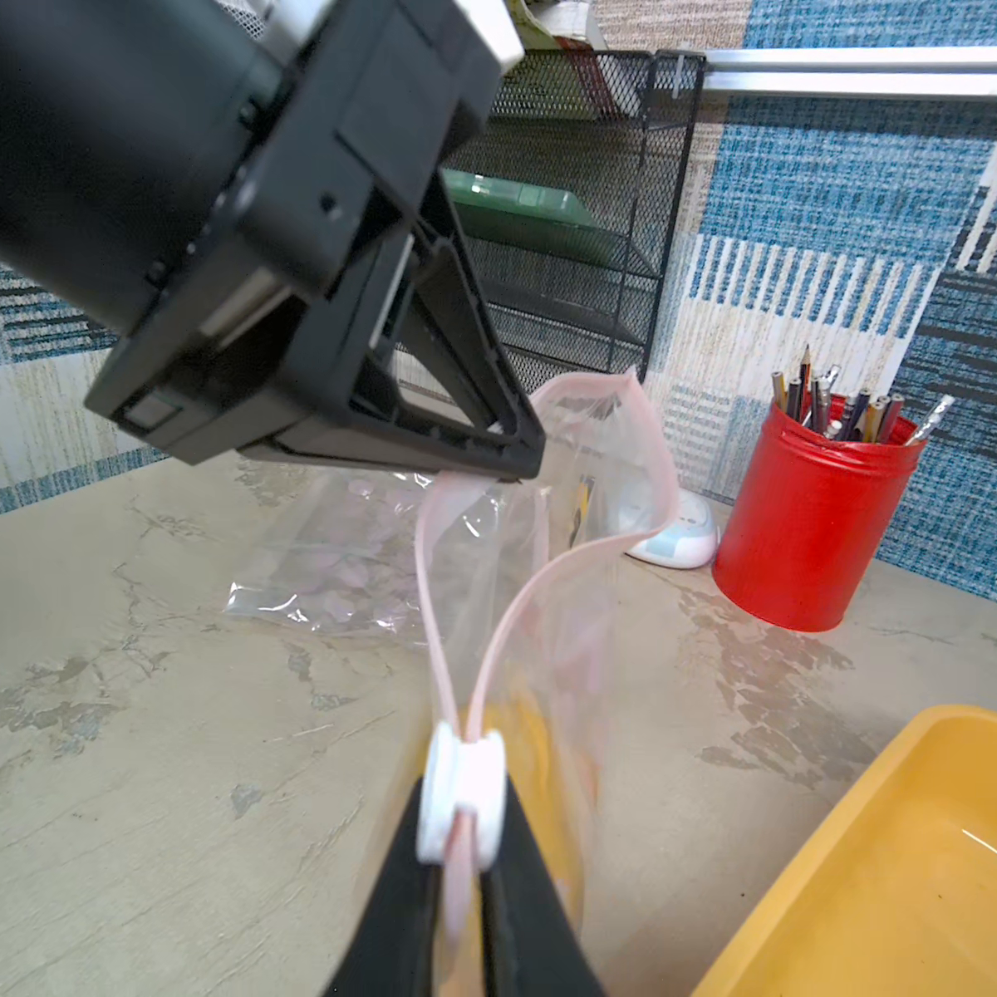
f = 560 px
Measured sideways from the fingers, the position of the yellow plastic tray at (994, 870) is 28.1 centimetres right.
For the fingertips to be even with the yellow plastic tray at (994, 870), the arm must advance 12.2 centimetres.
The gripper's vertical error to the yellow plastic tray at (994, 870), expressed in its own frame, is 21.1 centimetres down.
